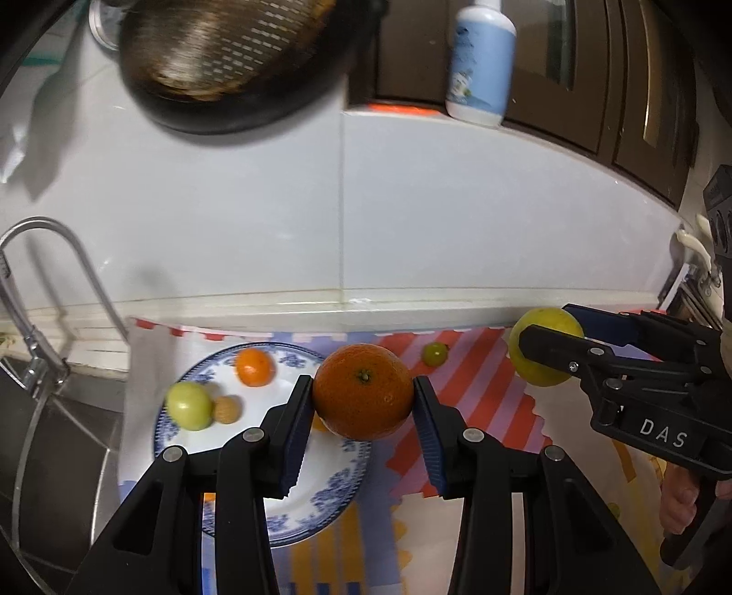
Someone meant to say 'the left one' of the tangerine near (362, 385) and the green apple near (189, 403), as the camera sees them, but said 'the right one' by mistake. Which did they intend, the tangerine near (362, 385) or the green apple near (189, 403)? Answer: The green apple.
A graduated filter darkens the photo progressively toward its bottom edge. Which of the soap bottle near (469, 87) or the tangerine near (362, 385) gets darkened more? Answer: The tangerine.
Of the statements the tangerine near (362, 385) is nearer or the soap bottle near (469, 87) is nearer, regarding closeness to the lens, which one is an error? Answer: The soap bottle is nearer.
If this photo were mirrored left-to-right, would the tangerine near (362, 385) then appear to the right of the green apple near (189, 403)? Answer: No.
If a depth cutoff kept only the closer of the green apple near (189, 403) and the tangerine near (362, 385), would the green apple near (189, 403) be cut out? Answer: Yes.
